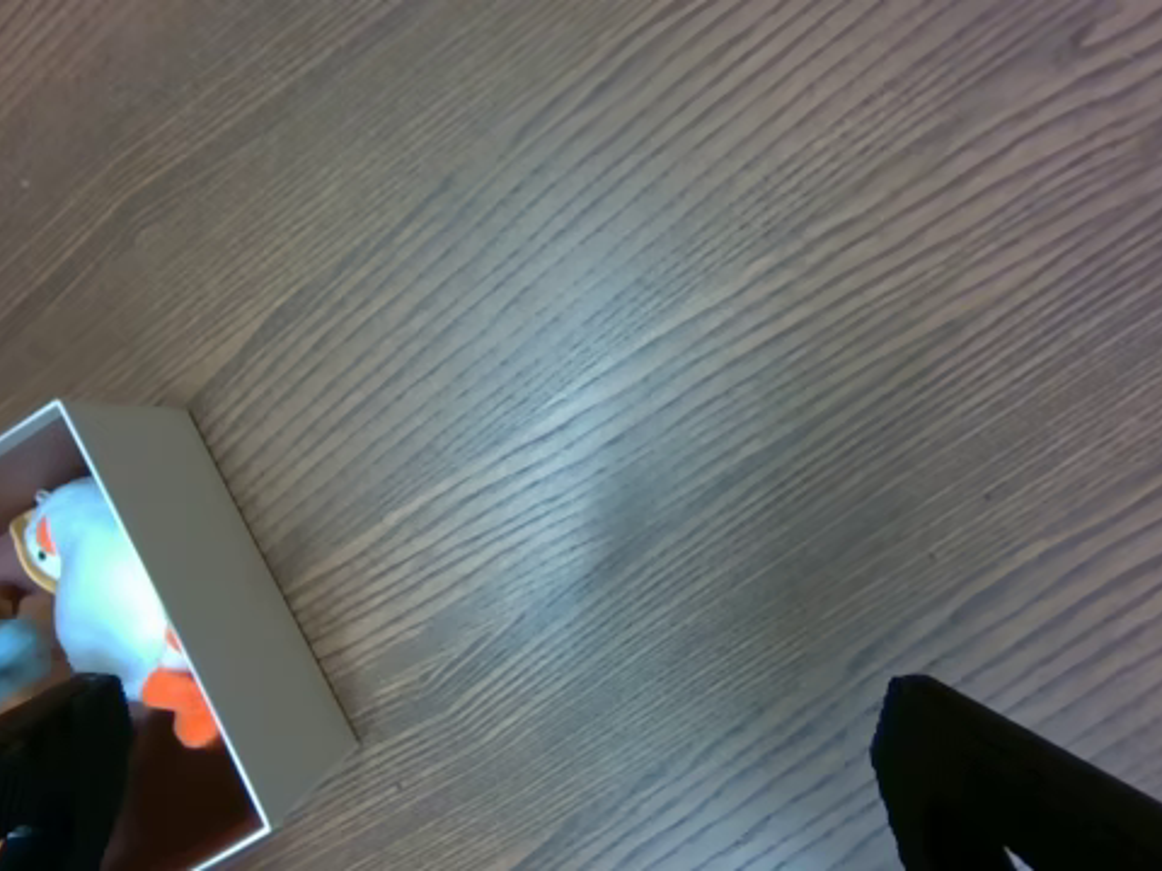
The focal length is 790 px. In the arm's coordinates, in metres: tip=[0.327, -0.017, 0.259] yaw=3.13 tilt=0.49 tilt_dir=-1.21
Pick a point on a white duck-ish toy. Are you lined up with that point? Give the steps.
White duck-ish toy: at (78, 557)
Spot straight below the gripper: (602, 523)
Gap right in the image ≈ -0.222 m
Gap up in the image ≈ -0.017 m
Image right, in the arm's axes = (cos(yaw), sin(yaw)) = (cos(3.13), sin(3.13)) = (-1.000, 0.012)
Image up, in the arm's axes = (-sin(yaw), cos(yaw)) = (-0.012, -1.000)
Move = gap right × image right + gap up × image up = -0.222 × (-1.000, 0.012) + (-0.017) × (-0.012, -1.000) = (0.222, 0.014) m
New position = tip + move = (0.327, -0.017) + (0.222, 0.014) = (0.549, -0.003) m
Length of the move = √(0.222² + 0.014²) = 0.222 m
Lined up (within 0.02 m)? 0.222 ≥ 0.02, so no
